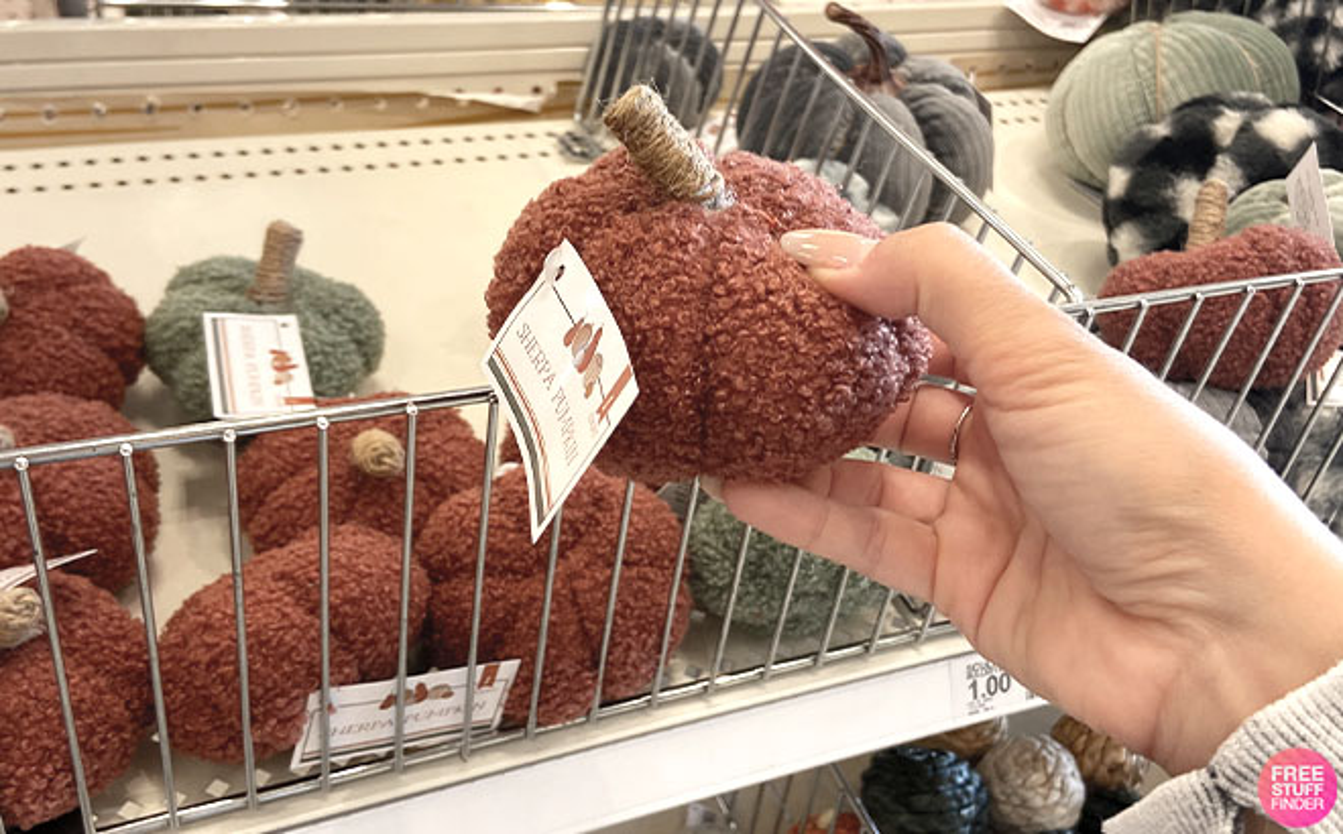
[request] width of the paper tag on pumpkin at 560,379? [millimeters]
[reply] 44 millimetres
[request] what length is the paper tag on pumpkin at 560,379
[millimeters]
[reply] 86 millimetres
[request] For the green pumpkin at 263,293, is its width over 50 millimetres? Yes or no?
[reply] Yes
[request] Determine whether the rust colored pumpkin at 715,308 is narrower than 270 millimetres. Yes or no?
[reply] Yes
